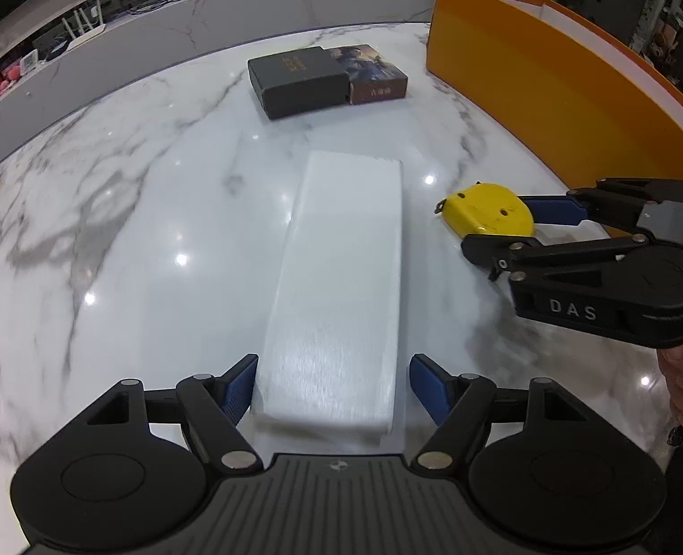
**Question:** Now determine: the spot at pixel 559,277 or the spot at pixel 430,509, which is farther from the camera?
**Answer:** spot at pixel 559,277

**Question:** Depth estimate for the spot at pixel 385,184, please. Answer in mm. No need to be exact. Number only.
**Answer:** 177

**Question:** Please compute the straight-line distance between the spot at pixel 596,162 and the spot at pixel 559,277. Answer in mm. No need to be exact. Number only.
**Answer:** 153

